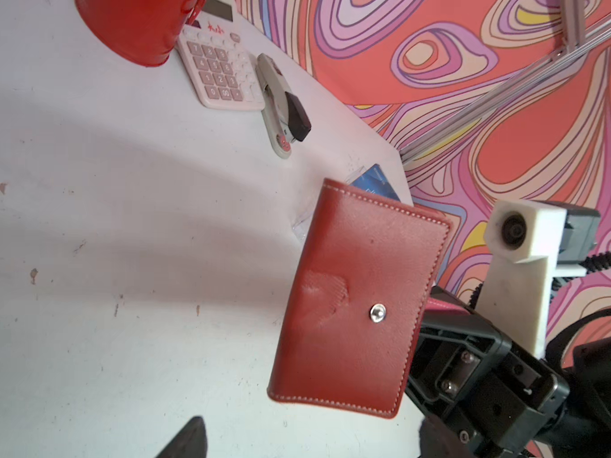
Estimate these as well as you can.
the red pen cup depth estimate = 29.8 cm
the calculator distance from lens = 39.9 cm
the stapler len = 14.1 cm
